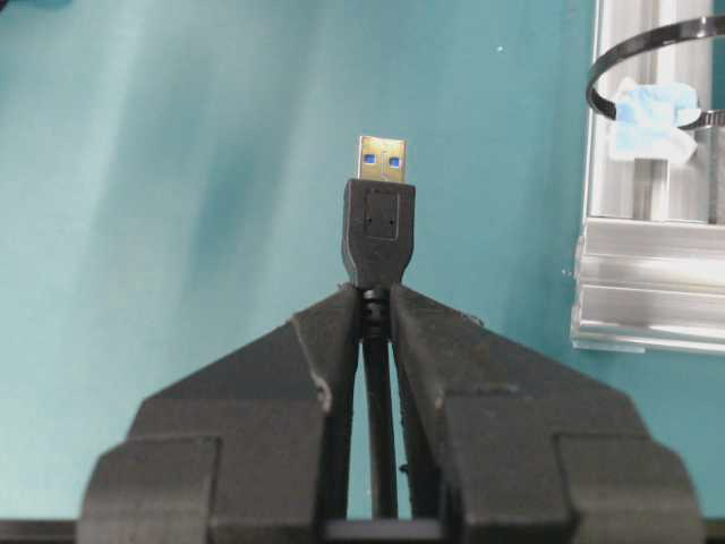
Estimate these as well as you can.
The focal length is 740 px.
Of point (347, 309) and point (544, 459), nearest the camera position is point (544, 459).
The distance from the camera to point (529, 69) is 23 cm.
Depth comparison of point (215, 449) and point (445, 81): the farther is point (445, 81).
In camera coordinates, point (480, 280) has a depth of 22 cm.
The segment joining point (544, 459) and point (529, 69) has a length of 19 cm.
Looking through the camera, point (723, 62) is about 22 cm away.
